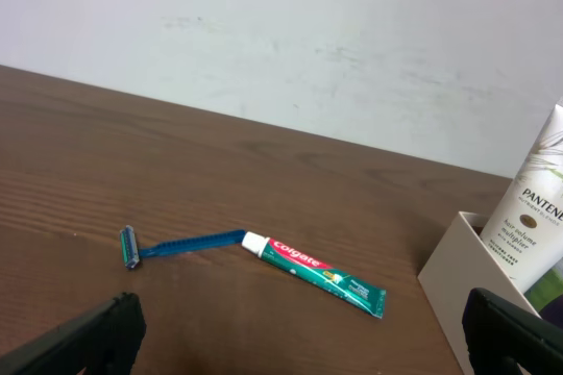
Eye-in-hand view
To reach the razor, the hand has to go left.
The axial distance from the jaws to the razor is 195 millimeters.
